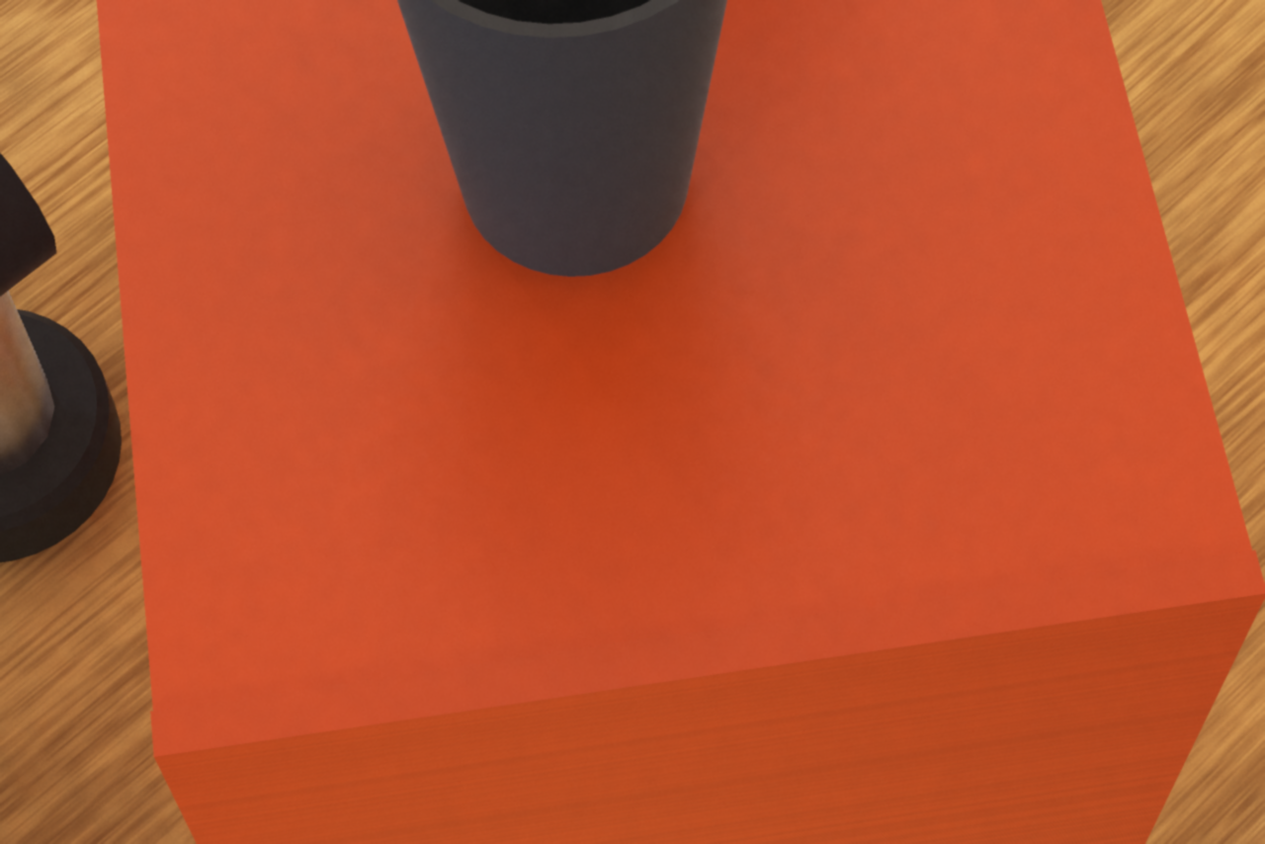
### Is the surface at (43,408) farther from the camera than the surface at (922,450)? Reply YES or NO.
YES.

### How far do you reckon the surface at (463,770) is from the surface at (392,32), in centimetres? Use a full sentence.
The Euclidean distance from the surface at (463,770) to the surface at (392,32) measures 17.1 cm.

### Depth of the surface at (392,32) from the viewer, in centimetres? Use a full sentence.
Measured from the camera, the surface at (392,32) is 64.3 cm away.

### Based on this photo, what's the distance between the surface at (43,408) and the surface at (922,450), in centimetres? Use a full sentence.
The straight-line distance between the surface at (43,408) and the surface at (922,450) is 54.5 cm.

### What depth does the camera see the surface at (1128,425) at, in centimetres? Use a full sentence.
The distance between the lens and the surface at (1128,425) is 59.6 cm.

### What's the camera's distance to the surface at (60,532), in centimetres? Use a full sentence.
The distance from the camera to the surface at (60,532) is 107.6 cm.

### From the camera, how far is the surface at (949,350), in centimetres? Use a full sentence.
In camera coordinates, the surface at (949,350) has a depth of 60.4 cm.

